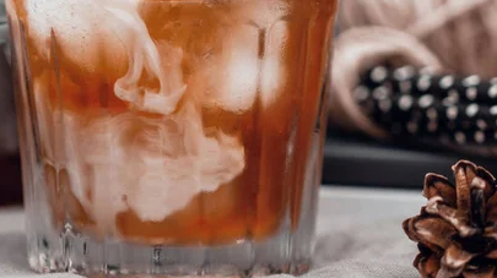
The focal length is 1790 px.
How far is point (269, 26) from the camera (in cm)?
39.9
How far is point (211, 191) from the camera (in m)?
0.40
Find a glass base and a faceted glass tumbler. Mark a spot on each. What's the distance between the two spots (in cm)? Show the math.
Glass base: at (172, 259), depth ≈ 39.9 cm
Faceted glass tumbler: at (173, 54), depth ≈ 39.1 cm
Offset across the image ≈ 4.6 cm
Depth offset = 39.9 - 39.1 = 0.8 cm
Total distance = √(offset across the image² + depth offset²) = √(4.6² + 0.8²) = 4.7 cm
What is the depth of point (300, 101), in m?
0.41
